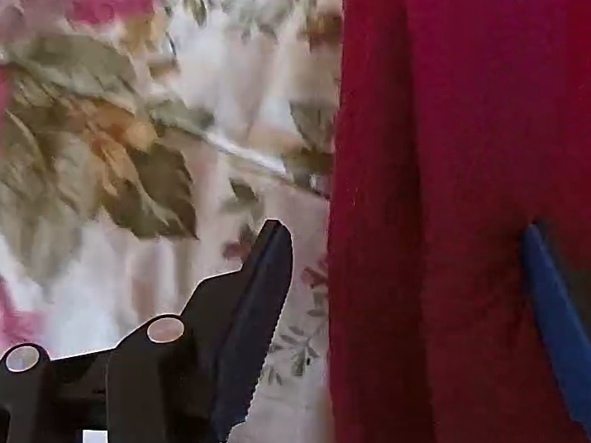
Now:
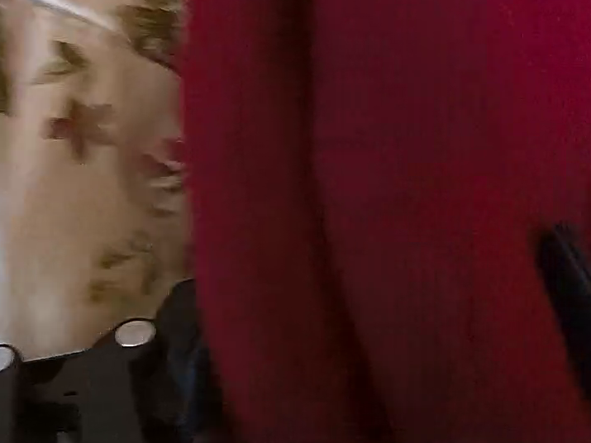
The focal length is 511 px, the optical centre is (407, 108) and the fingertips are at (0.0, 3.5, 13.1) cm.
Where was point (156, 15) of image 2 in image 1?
[317, 155]
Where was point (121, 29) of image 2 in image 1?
[288, 169]
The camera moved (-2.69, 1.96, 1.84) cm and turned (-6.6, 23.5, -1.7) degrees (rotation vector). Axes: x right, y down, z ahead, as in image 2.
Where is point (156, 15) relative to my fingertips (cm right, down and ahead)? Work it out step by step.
In image 1: (317, 155)
Lens distortion: too large to triangulate
Estimated depth ≈ 12.1 cm
Right of the camera ≈ -6.6 cm
Down from the camera ≈ -2.4 cm
From the fingertips = (right, down, depth) − fingertips = (-6.6, -2.4, 12.1) − (0.0, 3.5, 13.1) = (-6.6, -5.9, -1.0) cm
Is that point where the fingertips would close? no
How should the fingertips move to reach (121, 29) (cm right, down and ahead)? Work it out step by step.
In image 1: (288, 169)
Lens distortion: too large to triangulate
Estimated depth ≈ 11.2 cm
Right of the camera ≈ -7.1 cm
Down from the camera ≈ -2.0 cm
From the fingertips = (right, down, depth) − fingertips = (-7.1, -2.0, 11.2) − (0.0, 3.5, 13.1) = (-7.1, -5.5, -1.9) cm
Is that point where the fingertips would close? no
